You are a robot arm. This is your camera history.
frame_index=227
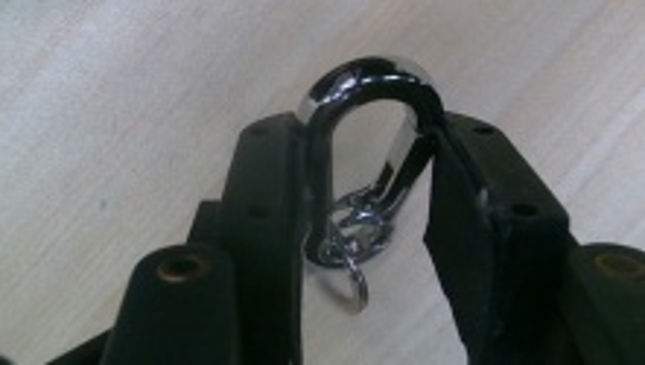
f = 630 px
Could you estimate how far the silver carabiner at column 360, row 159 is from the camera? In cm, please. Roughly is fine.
14cm.
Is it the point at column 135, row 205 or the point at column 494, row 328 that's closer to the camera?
The point at column 494, row 328.
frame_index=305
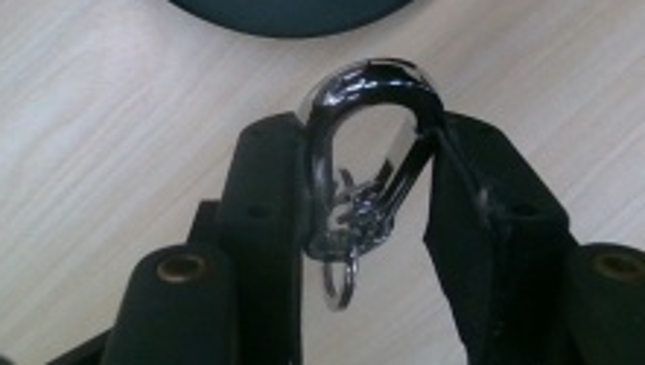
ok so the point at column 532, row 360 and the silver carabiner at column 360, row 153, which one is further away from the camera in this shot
The silver carabiner at column 360, row 153.
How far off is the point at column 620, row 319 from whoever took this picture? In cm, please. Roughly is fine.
6cm.
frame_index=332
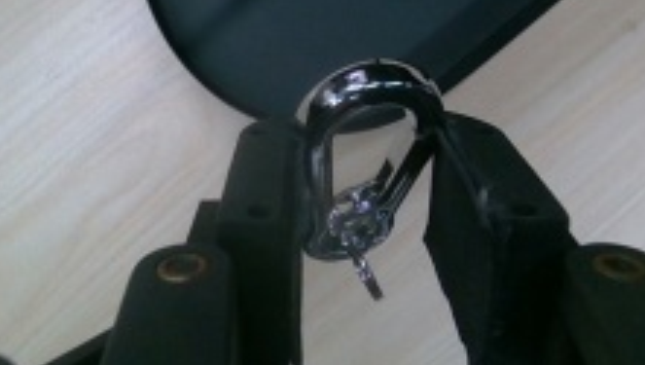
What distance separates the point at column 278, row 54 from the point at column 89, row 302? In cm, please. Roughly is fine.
14cm.
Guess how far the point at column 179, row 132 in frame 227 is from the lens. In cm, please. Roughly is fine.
14cm.
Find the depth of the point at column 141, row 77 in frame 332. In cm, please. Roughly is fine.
27cm.
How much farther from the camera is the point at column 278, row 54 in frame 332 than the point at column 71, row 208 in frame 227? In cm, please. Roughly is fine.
13cm.
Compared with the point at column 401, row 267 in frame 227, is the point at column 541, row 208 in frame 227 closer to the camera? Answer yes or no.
Yes.
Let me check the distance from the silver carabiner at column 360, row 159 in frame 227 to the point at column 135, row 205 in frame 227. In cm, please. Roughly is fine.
5cm.
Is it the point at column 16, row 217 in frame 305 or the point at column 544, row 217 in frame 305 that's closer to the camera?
The point at column 544, row 217 in frame 305.
